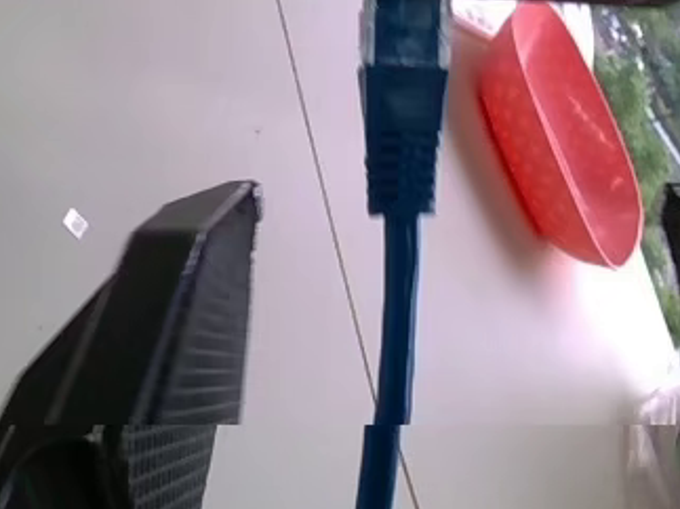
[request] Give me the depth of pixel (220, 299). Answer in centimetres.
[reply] About 8 cm
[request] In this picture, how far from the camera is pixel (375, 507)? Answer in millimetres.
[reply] About 101 mm
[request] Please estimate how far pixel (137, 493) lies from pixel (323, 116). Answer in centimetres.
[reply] About 31 cm
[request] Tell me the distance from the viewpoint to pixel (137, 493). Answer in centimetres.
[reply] About 7 cm
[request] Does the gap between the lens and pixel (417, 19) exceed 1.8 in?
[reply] Yes
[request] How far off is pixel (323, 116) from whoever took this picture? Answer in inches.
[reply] About 14 in
